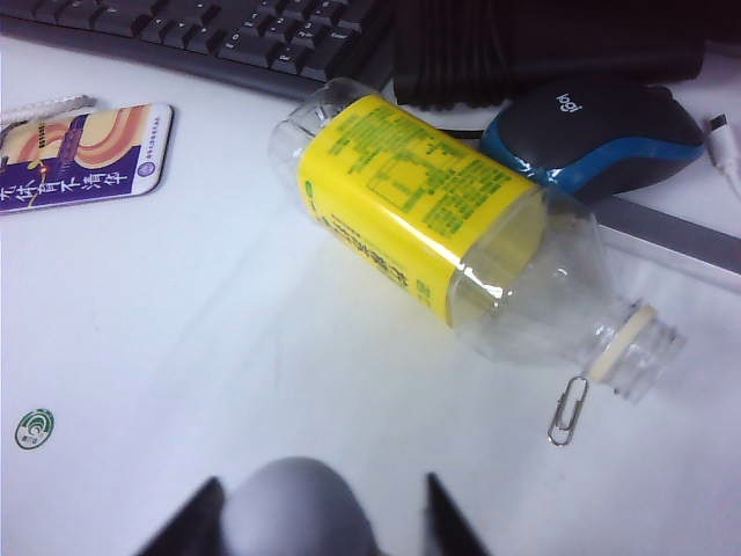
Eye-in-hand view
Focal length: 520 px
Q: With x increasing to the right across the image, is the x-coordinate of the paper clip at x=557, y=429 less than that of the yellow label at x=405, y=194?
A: no
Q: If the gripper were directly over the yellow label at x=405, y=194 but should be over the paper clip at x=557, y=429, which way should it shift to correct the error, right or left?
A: right
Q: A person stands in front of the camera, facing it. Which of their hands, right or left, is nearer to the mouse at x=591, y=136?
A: left
